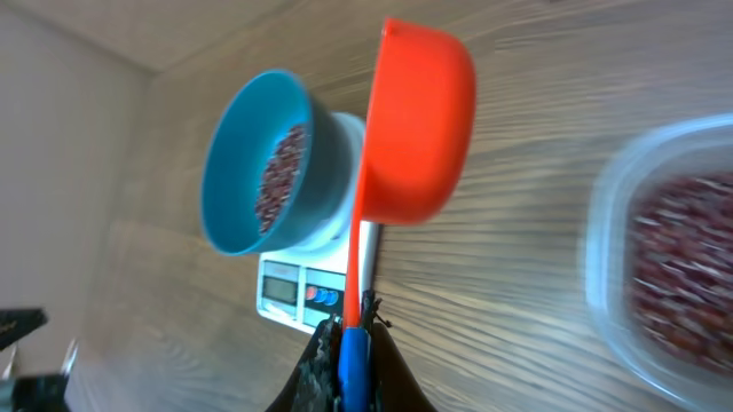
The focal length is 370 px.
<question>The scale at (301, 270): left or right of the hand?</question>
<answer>left</answer>
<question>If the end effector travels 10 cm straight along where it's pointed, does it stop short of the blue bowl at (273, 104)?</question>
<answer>yes</answer>
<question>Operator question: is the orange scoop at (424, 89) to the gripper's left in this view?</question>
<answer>no</answer>
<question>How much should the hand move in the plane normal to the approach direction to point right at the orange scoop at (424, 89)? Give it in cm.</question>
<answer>right by 1.7 cm, then up by 5.7 cm</answer>
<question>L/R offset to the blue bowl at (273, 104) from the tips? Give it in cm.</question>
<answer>left by 9.4 cm</answer>
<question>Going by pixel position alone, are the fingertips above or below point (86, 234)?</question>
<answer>below</answer>
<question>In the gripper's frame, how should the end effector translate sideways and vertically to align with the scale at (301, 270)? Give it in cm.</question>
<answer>left by 6.4 cm, then down by 14.5 cm</answer>
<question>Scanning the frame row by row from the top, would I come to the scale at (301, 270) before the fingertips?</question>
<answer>yes</answer>
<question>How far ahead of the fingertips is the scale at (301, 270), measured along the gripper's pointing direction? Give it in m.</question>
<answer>around 0.240 m</answer>
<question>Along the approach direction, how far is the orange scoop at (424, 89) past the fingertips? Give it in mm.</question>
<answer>around 37 mm</answer>
